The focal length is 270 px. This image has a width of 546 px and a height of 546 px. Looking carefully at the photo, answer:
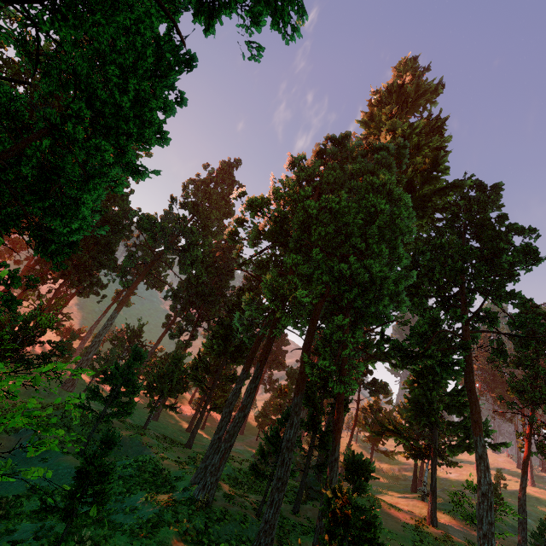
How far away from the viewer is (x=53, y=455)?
1916cm

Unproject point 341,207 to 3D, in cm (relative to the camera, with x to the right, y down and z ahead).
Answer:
(454, -432, 1806)

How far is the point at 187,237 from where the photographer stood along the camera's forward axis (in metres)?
45.7

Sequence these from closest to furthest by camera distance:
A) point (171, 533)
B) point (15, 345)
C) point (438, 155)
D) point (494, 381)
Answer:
point (171, 533) < point (15, 345) < point (438, 155) < point (494, 381)

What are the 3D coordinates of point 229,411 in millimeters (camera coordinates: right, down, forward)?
(-3154, 10148, 19984)

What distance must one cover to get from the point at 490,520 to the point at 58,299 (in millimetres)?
53189

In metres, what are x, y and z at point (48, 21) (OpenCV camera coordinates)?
(-9.83, -10.99, 11.94)

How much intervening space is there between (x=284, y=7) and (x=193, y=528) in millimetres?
21607

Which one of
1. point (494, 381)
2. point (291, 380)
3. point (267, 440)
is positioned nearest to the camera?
point (267, 440)

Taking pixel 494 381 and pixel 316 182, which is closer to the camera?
pixel 316 182

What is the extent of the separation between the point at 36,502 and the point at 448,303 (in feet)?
113

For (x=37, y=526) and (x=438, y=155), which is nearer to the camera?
(x=37, y=526)

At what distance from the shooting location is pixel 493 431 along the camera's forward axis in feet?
81.8

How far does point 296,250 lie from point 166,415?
39.8 m

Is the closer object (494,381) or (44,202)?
(44,202)

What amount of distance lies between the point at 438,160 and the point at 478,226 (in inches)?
334

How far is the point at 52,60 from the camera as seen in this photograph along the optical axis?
56.9ft

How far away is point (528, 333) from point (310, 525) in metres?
30.2

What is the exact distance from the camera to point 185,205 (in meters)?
43.7

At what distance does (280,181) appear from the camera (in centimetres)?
2234

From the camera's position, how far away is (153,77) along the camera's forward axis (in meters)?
15.6

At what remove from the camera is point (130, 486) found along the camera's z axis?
55.4 feet

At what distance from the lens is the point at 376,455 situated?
61.8m
